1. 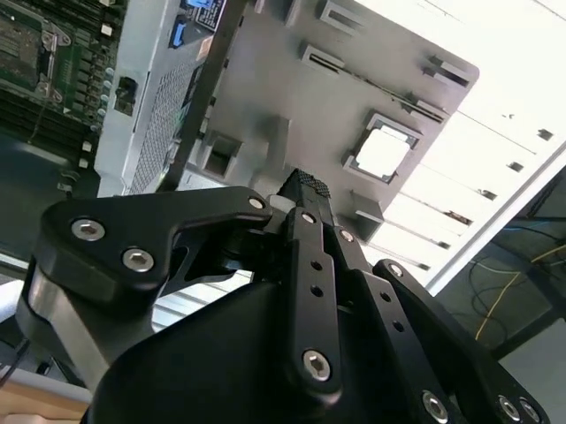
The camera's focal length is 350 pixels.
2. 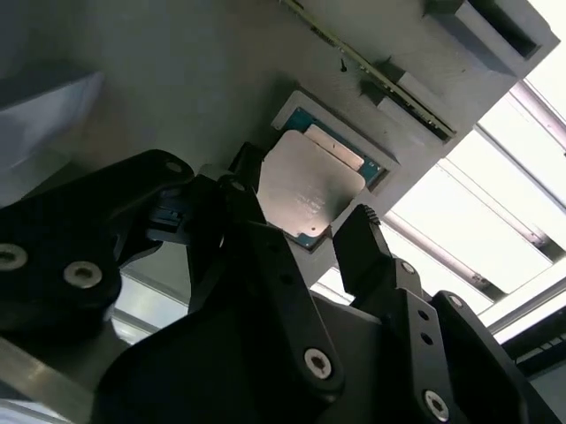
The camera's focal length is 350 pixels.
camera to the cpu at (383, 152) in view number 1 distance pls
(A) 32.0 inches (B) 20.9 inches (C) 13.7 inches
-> (C) 13.7 inches
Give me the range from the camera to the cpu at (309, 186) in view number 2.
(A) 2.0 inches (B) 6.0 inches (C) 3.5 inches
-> (B) 6.0 inches
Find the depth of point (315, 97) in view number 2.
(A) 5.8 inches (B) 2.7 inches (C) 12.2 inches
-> (A) 5.8 inches
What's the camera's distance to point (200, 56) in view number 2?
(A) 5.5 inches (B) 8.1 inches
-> (A) 5.5 inches
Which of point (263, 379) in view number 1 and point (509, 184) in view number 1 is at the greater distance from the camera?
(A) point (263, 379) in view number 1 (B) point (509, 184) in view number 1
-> (B) point (509, 184) in view number 1
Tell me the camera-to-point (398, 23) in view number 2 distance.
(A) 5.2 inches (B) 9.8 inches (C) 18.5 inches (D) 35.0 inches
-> (A) 5.2 inches
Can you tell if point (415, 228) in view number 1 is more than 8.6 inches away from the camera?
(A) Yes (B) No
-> (A) Yes
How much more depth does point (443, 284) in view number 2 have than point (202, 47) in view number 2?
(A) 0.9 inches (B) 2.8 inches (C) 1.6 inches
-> (B) 2.8 inches
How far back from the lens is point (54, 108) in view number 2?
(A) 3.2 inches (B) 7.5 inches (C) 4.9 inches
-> (C) 4.9 inches
